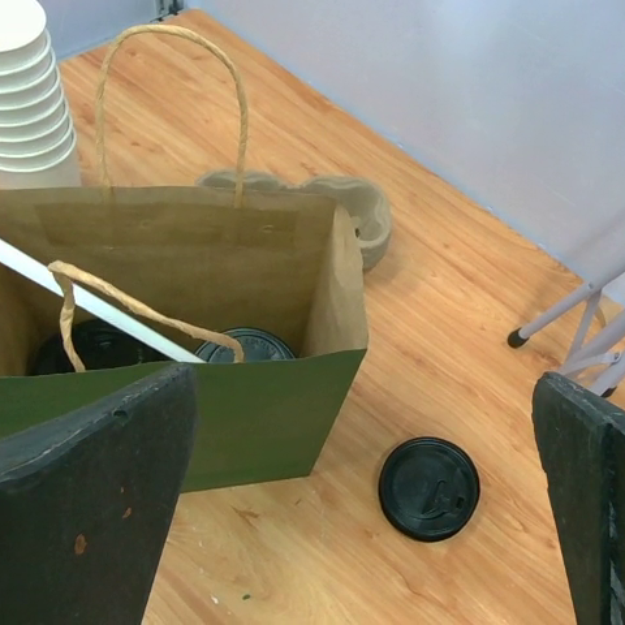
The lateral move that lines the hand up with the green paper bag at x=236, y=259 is 10.1 centimeters to the left.
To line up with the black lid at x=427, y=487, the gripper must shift right.
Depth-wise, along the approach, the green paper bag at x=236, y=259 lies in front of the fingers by 19.8 centimeters.
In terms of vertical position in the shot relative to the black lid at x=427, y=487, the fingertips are further up.
